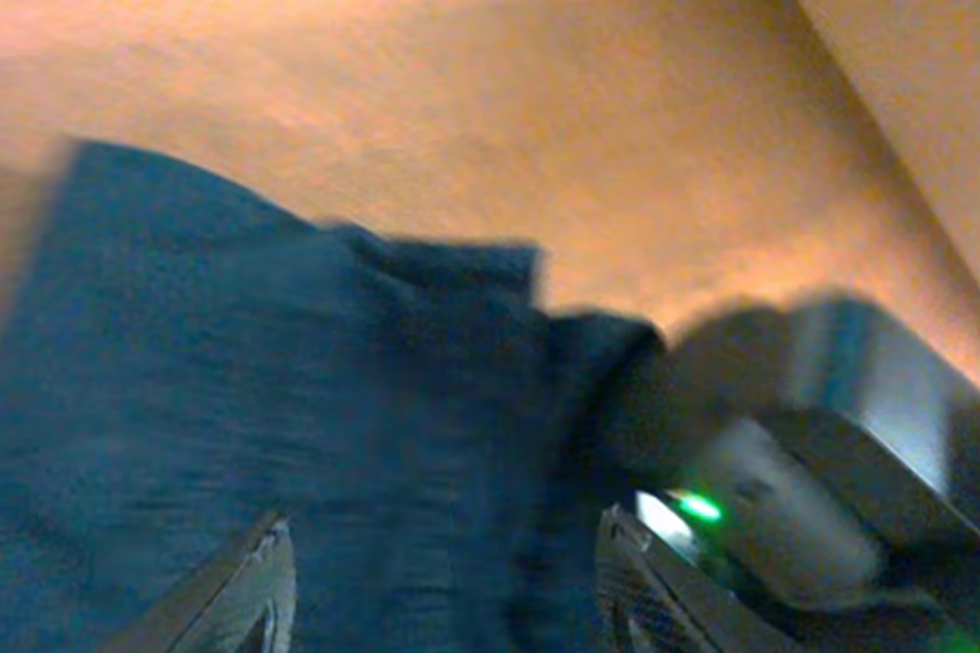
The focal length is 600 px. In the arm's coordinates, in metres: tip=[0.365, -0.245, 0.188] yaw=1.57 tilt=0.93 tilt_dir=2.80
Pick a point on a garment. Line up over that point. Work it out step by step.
Garment: pixel (251, 363)
Spot straight below the gripper: (263, 561)
Gap right in the picture ≈ -0.016 m
Gap up in the picture ≈ 0.089 m
Picture right, in the arm's axes = (cos(yaw), sin(yaw)) = (cos(1.57), sin(1.57)) = (0.001, 1.000)
Picture up, in the arm's axes = (-sin(yaw), cos(yaw)) = (-1.000, 0.001)
Move = gap right × picture right + gap up × picture up = -0.016 × (0.001, 1.000) + 0.089 × (-1.000, 0.001) = (-0.089, -0.016) m
Goal = tip + move = (0.365, -0.245) + (-0.089, -0.016) = (0.276, -0.261) m
Distance to move = √((-0.089)² + (-0.016)²) = 0.090 m
Lined up before moving (within 0.02 m)? 0.090 ≥ 0.02, so no
